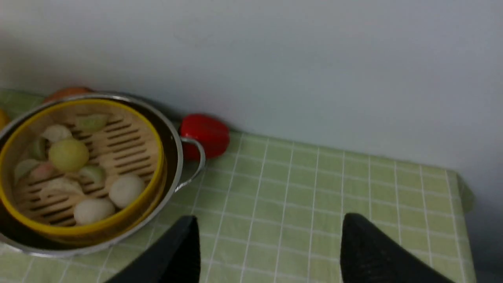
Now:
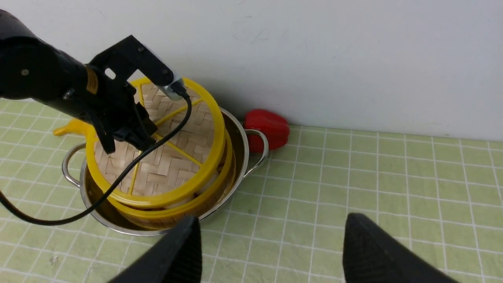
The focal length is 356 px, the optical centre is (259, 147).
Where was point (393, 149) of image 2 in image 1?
[332, 166]
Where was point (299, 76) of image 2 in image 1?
[244, 84]
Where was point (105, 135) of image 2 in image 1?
moved
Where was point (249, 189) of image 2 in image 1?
[181, 200]
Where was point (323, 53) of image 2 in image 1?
[271, 64]
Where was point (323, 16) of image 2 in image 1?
[274, 27]
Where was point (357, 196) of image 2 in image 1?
[292, 214]
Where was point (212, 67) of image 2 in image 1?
[148, 62]
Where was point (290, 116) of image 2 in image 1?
[231, 122]
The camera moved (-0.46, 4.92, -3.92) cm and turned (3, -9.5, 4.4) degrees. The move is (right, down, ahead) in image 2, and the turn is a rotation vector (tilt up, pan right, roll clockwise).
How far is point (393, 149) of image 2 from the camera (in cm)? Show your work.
Same point in image 1: (332, 166)
Lens distortion: small
With the camera's turn undone = (332, 166) rotated by (-3, 9.5, -4.4) degrees = (399, 178)
Parallax in y = 178 − 149 = 29 px
Pixels from centre = 178 − 147 = 31 px
Depth = (focal length × move down − pixels from centre × move ahead) ÷ parallax = (356 × 4.92 − 31 × (-3.92)) ÷ 29 = (1751.52 − (-121.52)) ÷ 29 = 1873.04 ÷ 29 = 64.6 cm
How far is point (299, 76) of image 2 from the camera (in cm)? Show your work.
Same point in image 1: (244, 84)
Lens distortion: small
With the camera's turn undone = (244, 84) rotated by (-3, 9.5, -4.4) degrees = (299, 102)
Parallax in y = 102 − 76 = 26 px
Pixels from centre = 102 − 147 = -45 px
Depth = (focal length × move down − pixels from centre × move ahead) ÷ parallax = (356 × 4.92 − (-45) × (-3.92)) ÷ 26 = (1751.52 − 176.4) ÷ 26 = 1575.12 ÷ 26 = 60.6 cm
